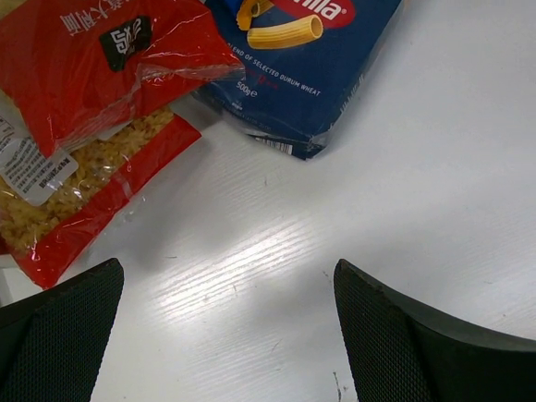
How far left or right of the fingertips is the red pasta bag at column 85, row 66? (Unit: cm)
9.1 cm left
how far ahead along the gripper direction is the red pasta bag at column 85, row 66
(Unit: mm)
135 mm
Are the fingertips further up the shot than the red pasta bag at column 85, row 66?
no
